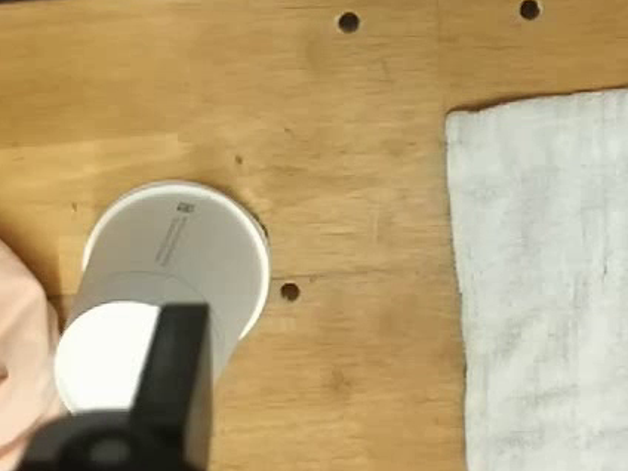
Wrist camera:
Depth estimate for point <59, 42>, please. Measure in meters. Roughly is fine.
It's about 0.50 m away.

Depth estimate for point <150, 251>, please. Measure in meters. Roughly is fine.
It's about 0.46 m away.

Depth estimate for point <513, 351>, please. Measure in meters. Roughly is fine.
It's about 0.54 m away.

